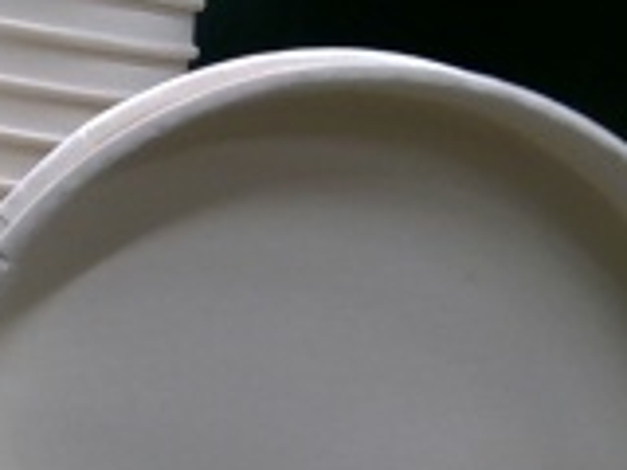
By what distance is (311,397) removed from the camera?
0.075m

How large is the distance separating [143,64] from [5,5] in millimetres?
41

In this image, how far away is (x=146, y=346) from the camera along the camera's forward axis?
73mm

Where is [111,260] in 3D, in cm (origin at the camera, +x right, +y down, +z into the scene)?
(-1.7, 0.2, 7.2)

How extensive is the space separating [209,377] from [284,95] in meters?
0.025

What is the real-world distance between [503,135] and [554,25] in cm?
120.1

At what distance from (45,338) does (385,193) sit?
0.105ft

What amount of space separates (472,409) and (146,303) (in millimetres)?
30

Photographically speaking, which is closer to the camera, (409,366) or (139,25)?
(409,366)

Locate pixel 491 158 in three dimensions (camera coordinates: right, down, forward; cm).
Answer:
(1.4, -0.6, 7.5)

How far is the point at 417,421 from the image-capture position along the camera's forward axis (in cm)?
7.7

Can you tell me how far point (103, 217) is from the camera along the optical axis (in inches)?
2.80

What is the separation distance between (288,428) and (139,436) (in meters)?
0.013

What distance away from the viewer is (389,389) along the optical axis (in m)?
0.076

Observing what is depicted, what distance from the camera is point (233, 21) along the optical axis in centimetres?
156.0

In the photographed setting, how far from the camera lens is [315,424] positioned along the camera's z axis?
0.247ft

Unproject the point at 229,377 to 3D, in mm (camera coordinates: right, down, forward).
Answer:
(-7, 13, 74)

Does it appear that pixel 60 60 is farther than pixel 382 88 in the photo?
Yes

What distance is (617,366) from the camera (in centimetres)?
8.0

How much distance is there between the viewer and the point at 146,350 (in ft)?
0.239
